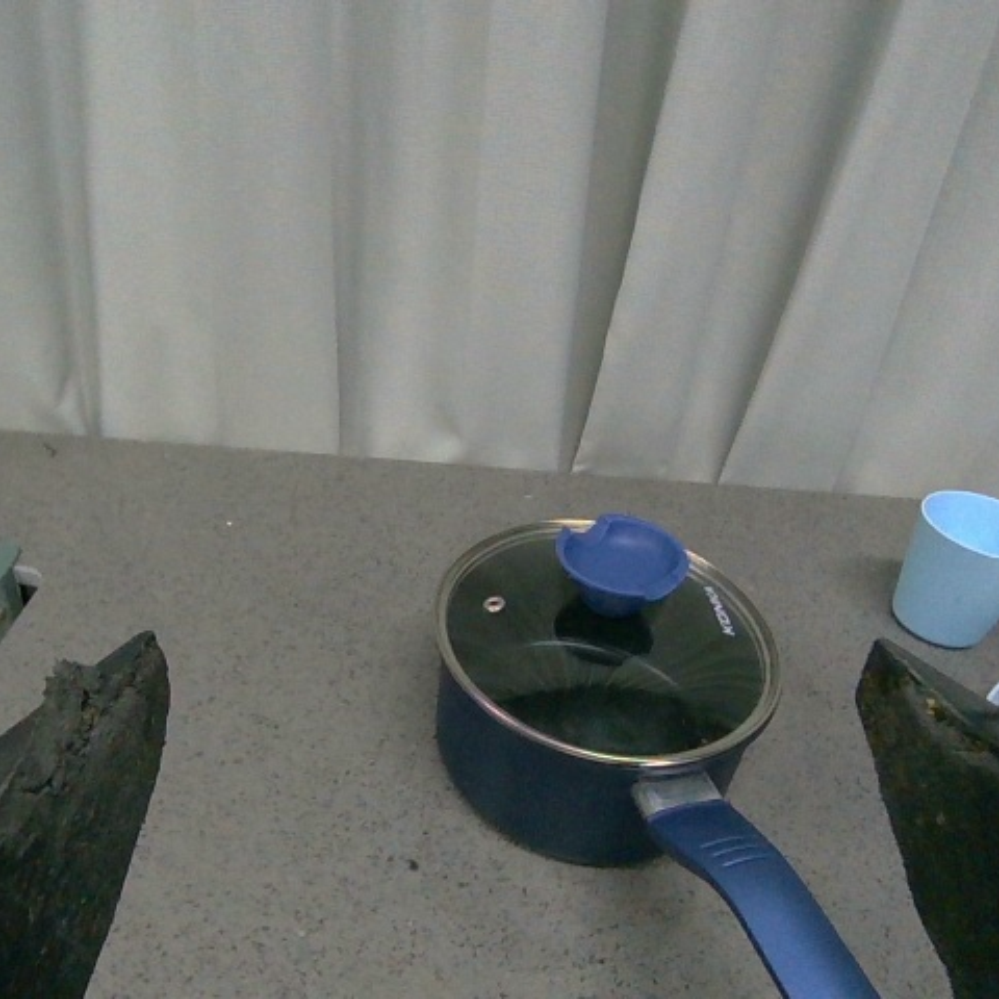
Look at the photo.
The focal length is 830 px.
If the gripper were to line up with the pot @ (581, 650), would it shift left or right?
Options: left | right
right
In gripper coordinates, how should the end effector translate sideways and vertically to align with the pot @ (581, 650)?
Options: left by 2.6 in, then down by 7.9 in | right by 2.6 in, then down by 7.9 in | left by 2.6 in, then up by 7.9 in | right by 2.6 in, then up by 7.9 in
right by 2.6 in, then down by 7.9 in
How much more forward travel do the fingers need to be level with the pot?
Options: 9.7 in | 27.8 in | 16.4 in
9.7 in
